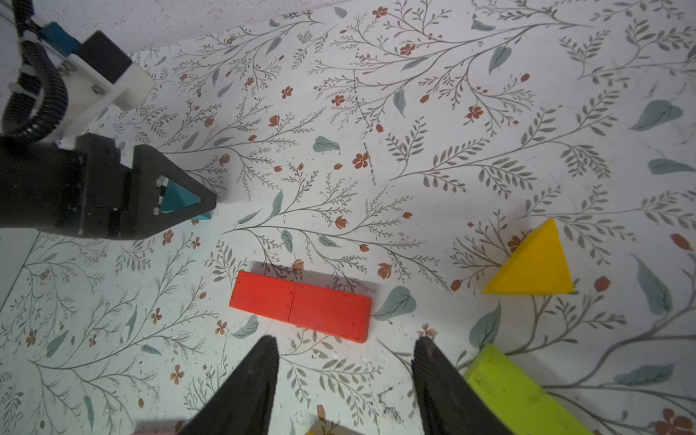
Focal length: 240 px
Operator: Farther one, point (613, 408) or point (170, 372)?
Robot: The more distant is point (170, 372).
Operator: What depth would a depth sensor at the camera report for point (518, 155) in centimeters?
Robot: Its depth is about 20 centimetres.
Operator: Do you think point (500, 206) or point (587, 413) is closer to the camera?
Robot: Point (587, 413) sits closer.
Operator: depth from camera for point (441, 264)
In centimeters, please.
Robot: Maybe 19 centimetres.
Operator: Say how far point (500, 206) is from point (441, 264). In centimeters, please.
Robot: roughly 6 centimetres
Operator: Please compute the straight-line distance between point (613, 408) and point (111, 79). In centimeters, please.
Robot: approx 38 centimetres
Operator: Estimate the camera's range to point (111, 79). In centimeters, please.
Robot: Approximately 18 centimetres.
